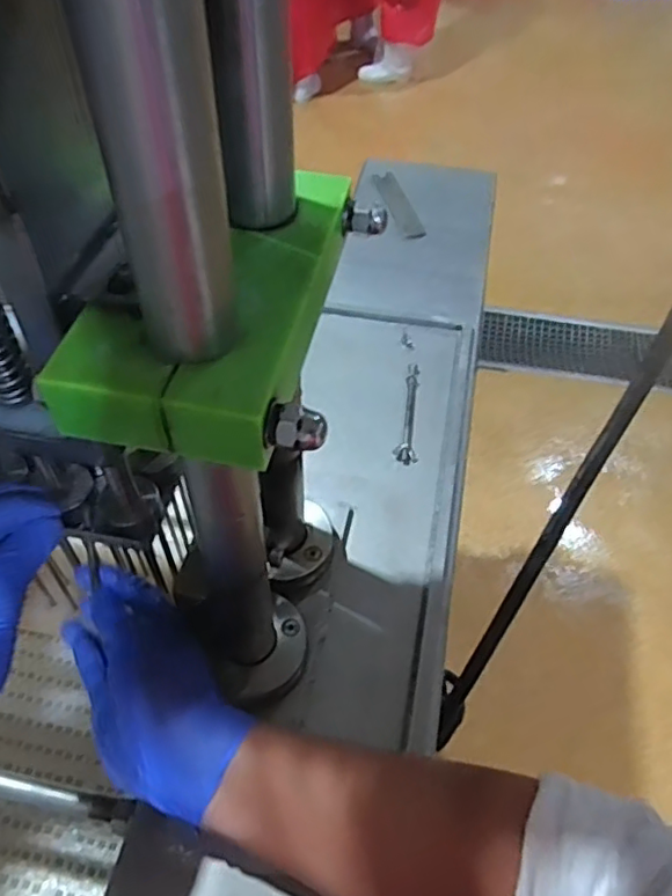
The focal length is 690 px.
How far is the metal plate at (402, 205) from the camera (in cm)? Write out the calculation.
Opposite edges: (381, 175), (417, 239)
True size parallel to the image plane ~ 9.7 cm
Size in pixels = sqrt((417 - 381)**2 + (239 - 175)**2) = 73 px
Distance = focal length * true size / size in pixels = 690 * 9.7 / 73 = 91.7 cm
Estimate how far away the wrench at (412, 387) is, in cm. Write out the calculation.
Opposite edges: (409, 365), (406, 465)
True size parallel to the image plane ~ 9.7 cm
Size in pixels = sqrt((409 - 406)**2 + (465 - 365)**2) = 100 px
Distance = focal length * true size / size in pixels = 690 * 9.7 / 100 = 66.9 cm
